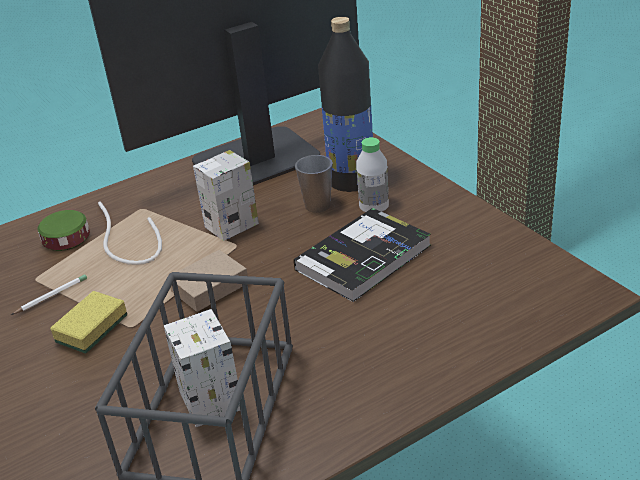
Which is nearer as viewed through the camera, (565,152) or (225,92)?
(225,92)

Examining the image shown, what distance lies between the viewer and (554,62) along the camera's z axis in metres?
2.26

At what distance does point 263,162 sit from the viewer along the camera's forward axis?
5.536ft

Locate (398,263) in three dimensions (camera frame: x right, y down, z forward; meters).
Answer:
(0.125, 0.038, 1.386)

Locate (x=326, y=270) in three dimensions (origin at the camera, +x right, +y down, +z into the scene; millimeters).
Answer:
(10, 48, 1364)

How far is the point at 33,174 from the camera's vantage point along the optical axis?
3.40 m

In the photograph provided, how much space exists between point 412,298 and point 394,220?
0.604 feet

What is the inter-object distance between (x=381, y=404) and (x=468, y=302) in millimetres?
245

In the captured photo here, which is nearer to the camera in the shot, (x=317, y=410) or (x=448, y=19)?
(x=317, y=410)

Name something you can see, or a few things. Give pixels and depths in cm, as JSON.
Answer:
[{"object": "pencil", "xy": [51, 294], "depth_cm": 139.6}, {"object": "book", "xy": [362, 253], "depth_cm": 139.3}]

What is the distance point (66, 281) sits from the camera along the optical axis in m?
1.43

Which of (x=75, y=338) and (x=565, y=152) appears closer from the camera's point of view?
(x=75, y=338)

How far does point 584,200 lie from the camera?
293.3cm

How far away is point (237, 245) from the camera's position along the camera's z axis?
4.859 ft

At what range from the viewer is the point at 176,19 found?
4.887 ft

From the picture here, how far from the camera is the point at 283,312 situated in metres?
1.21

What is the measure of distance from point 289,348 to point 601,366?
132.4 centimetres

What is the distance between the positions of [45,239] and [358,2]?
3479mm
